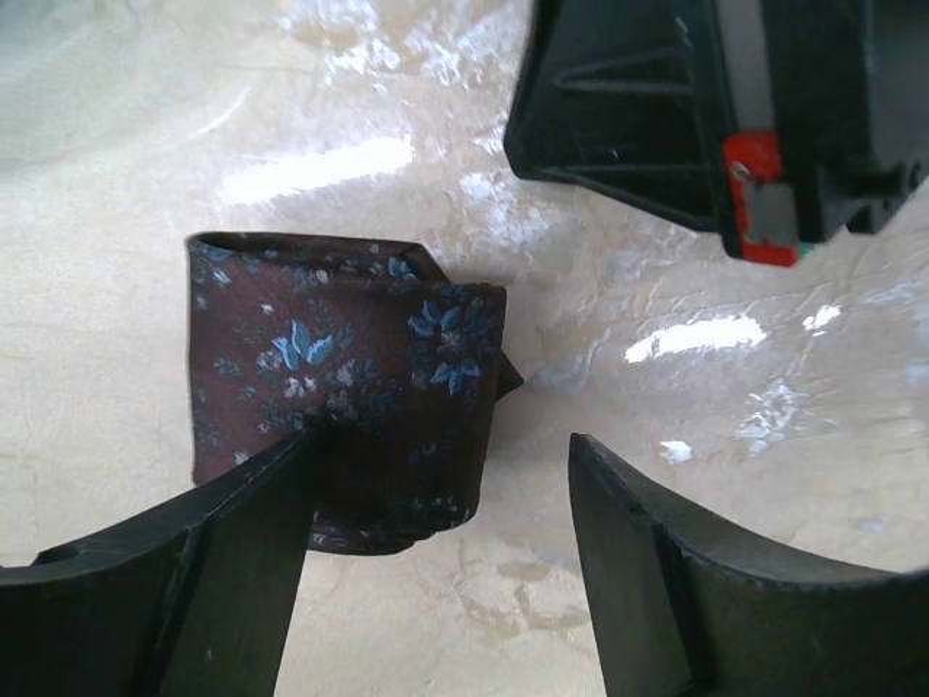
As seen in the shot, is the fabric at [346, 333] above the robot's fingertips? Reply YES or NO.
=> YES
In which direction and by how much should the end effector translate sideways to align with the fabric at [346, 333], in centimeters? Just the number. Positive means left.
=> 2.3
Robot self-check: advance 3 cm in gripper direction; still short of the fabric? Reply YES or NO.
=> NO
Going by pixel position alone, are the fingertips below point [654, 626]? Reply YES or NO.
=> NO
